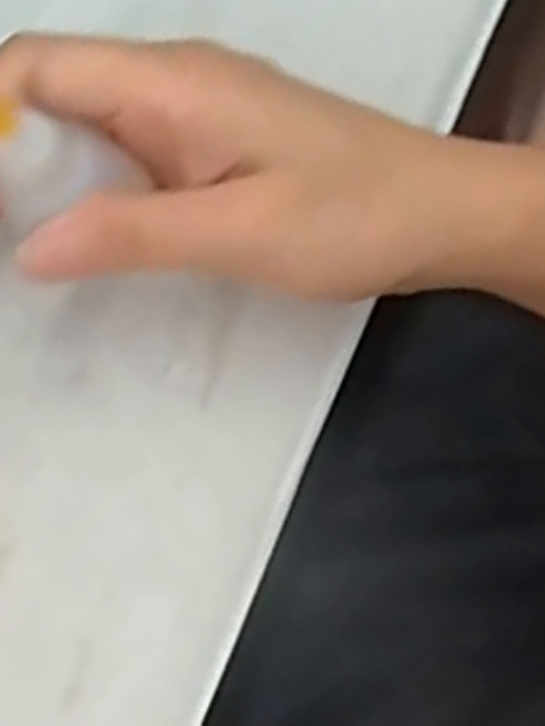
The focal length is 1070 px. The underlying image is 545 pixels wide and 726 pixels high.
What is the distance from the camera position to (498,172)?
245mm

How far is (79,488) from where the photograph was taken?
0.28 meters

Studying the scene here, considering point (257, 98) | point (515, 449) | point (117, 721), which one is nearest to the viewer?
point (257, 98)

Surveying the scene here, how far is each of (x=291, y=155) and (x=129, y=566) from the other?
0.11m

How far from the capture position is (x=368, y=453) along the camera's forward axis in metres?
0.38

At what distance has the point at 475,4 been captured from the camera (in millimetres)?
310

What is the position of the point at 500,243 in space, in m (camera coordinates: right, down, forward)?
(0.053, -0.028, 0.250)

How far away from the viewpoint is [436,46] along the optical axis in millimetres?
305

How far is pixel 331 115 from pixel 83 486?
0.12 meters

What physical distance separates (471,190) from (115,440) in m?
0.11

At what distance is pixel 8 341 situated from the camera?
0.936ft

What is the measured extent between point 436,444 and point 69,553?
0.479 feet

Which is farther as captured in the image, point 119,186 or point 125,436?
point 125,436

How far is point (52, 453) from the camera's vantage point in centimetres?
28.2

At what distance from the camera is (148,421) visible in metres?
0.28

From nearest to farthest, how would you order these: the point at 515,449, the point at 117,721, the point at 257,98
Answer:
the point at 257,98 → the point at 117,721 → the point at 515,449

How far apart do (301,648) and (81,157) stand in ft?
0.65

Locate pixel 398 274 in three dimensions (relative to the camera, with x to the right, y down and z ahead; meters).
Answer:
(0.029, -0.021, 0.248)

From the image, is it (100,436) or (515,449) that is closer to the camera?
(100,436)

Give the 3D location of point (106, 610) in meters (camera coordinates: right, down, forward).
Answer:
(-0.042, 0.063, 0.274)

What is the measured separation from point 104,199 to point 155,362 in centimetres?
5.7

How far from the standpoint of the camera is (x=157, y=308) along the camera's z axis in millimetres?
285

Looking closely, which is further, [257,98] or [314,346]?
[314,346]
